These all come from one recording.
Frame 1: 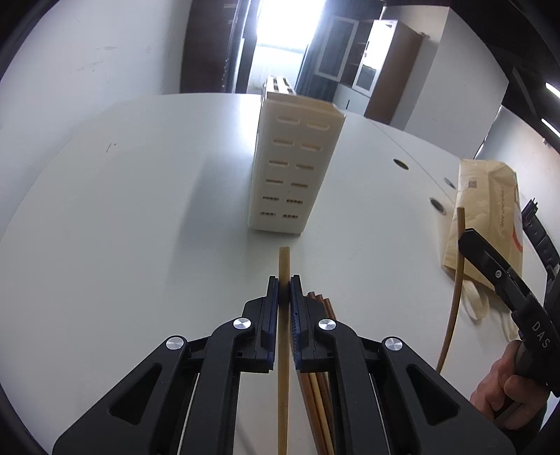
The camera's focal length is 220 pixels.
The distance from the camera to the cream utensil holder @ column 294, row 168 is 21.1 centimeters.
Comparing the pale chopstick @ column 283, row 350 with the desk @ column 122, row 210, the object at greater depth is the desk.
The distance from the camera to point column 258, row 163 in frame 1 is 20.8 centimeters.
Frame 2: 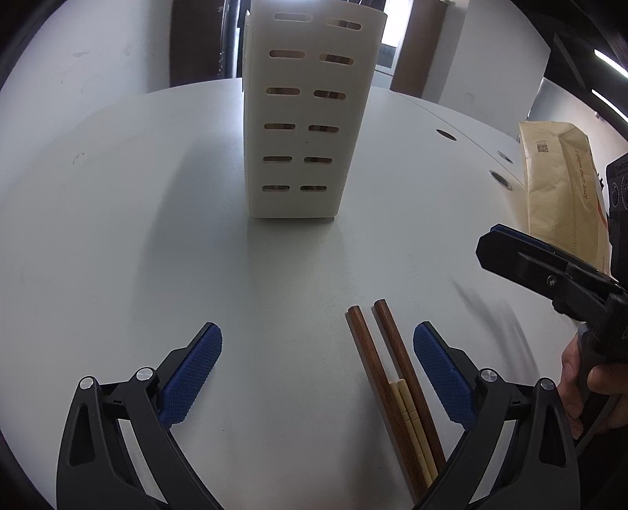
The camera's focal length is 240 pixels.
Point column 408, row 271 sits 17.9 centimeters from the camera.
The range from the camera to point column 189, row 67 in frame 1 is 149.6 centimeters.
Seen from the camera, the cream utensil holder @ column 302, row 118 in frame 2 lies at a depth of 12.7 centimeters.
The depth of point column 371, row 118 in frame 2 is 41.5 centimeters.
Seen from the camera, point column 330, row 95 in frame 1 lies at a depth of 257.4 centimeters.
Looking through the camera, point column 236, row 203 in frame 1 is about 28.5 centimeters away.
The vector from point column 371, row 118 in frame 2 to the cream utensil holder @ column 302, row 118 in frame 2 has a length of 36.8 centimeters.
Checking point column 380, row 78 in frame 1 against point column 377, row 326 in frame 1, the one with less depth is point column 377, row 326 in frame 1.
